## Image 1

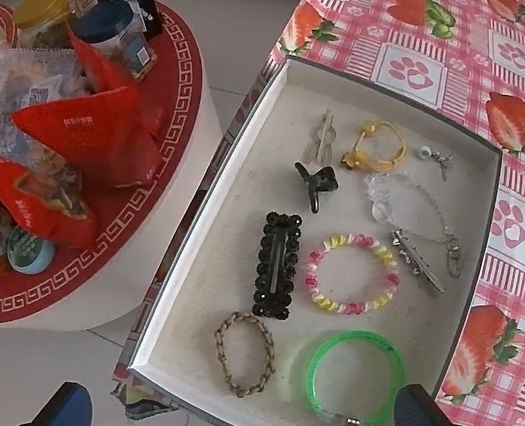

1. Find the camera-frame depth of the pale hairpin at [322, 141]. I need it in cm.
30.2 cm
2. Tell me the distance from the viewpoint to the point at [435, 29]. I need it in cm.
36.0 cm
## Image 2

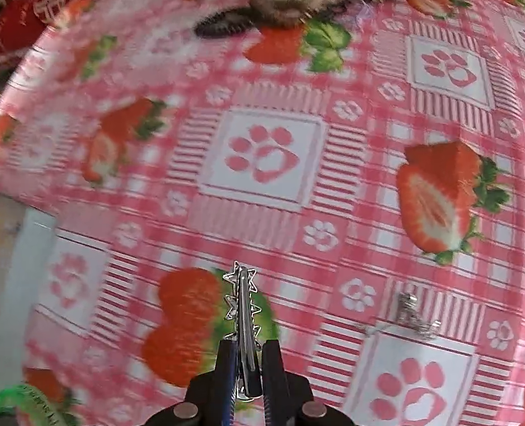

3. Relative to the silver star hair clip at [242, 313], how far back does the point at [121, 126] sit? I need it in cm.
12.4 cm
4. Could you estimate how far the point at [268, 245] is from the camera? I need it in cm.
18.1 cm
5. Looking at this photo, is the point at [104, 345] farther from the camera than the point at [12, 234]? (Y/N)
N
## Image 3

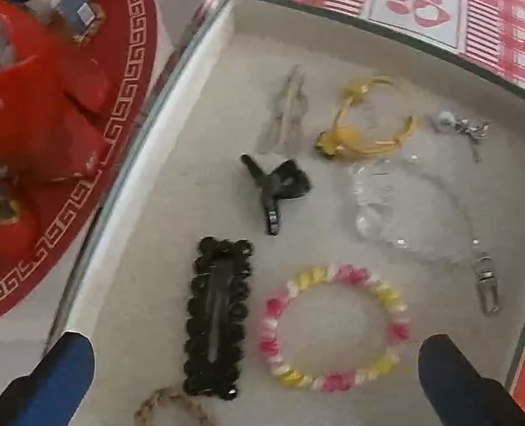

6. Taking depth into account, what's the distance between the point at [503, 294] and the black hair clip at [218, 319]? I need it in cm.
15.1 cm
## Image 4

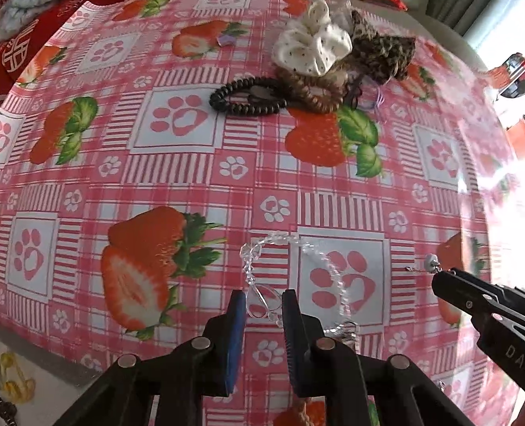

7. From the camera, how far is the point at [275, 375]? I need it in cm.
12.7 cm
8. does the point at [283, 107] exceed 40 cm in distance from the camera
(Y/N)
N
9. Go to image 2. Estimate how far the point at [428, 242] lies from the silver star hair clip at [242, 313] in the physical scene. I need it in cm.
11.7 cm
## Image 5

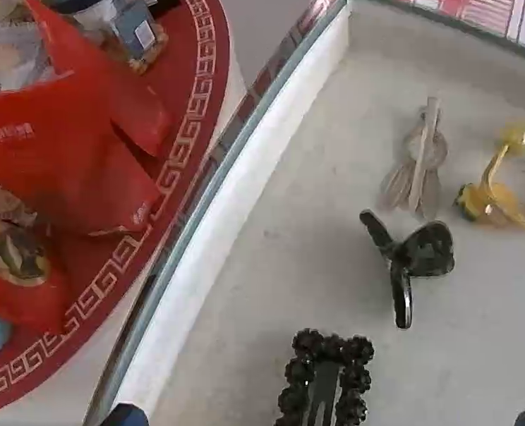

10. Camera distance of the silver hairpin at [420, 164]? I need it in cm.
16.4 cm
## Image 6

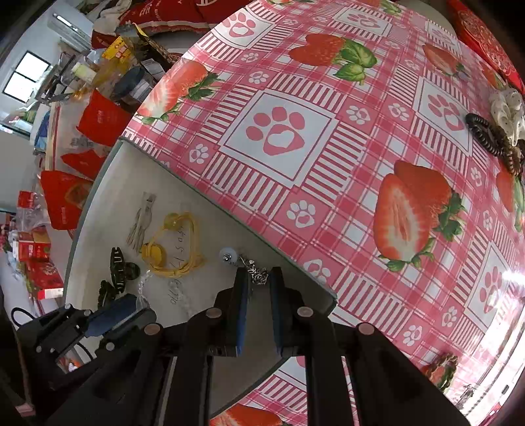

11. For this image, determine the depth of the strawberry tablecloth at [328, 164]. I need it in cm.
12.9 cm
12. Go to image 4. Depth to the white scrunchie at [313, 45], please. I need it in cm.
17.1 cm
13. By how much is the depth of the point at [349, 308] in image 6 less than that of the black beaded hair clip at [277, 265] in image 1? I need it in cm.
14.8 cm
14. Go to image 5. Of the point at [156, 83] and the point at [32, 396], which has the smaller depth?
the point at [32, 396]
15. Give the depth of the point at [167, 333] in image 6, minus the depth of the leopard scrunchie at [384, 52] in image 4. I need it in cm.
-12.0 cm
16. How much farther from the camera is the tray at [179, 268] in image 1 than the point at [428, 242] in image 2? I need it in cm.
9.4 cm
